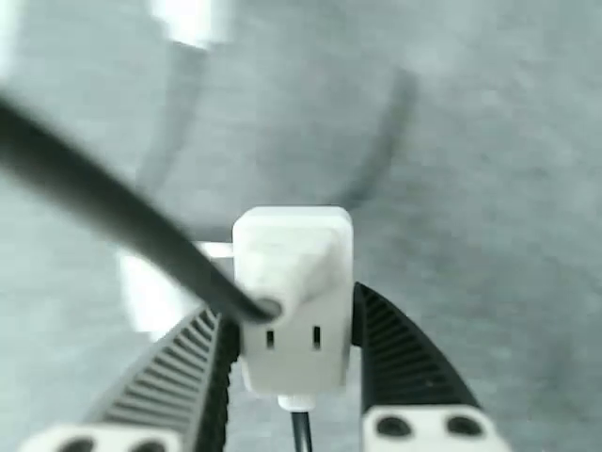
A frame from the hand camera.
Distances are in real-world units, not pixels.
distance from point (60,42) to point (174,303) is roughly 189 mm
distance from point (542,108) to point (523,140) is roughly 14 mm
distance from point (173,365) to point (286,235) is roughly 40 mm
